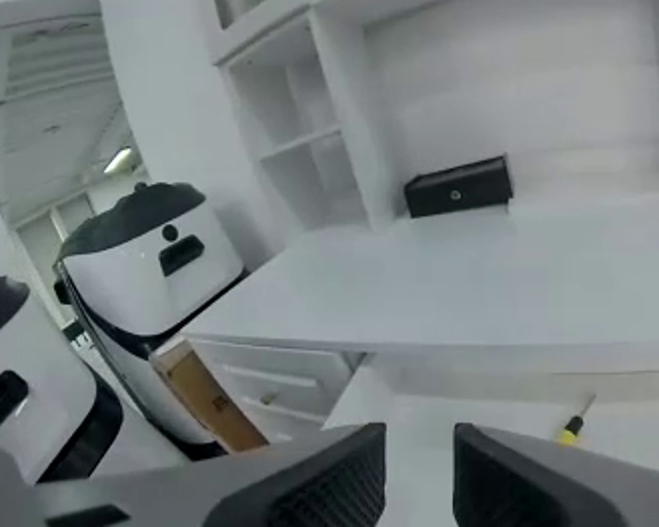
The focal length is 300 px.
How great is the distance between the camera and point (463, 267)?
39.3 cm

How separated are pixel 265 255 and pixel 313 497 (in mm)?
1265

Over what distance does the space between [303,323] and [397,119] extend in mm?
589

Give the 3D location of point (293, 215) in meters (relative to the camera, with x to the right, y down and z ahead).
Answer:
(-0.099, -0.130, 0.845)

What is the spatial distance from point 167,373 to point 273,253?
2.246ft

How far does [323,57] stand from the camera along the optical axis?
553mm

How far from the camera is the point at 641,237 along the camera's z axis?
0.885 feet

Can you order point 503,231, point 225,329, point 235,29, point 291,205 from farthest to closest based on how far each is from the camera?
point 291,205
point 235,29
point 225,329
point 503,231

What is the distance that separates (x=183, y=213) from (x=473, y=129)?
898mm

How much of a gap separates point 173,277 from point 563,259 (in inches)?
39.41

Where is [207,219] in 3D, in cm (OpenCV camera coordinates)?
(-42.4, -15.1, 107.0)

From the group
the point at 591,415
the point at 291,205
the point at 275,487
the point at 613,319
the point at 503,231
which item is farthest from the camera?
the point at 291,205

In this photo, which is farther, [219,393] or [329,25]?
[219,393]

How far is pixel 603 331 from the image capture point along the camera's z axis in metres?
0.19

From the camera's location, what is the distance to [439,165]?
0.72 meters

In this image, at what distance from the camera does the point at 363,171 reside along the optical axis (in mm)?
630

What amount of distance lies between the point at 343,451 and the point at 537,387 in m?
0.33

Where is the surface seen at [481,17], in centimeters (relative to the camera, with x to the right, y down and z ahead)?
(29.4, -56.2, 51.3)

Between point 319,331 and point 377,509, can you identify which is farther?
point 319,331

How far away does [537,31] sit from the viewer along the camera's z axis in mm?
459

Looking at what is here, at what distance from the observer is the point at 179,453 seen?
89.4 centimetres

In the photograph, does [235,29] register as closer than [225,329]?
No

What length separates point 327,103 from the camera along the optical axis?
0.82 m
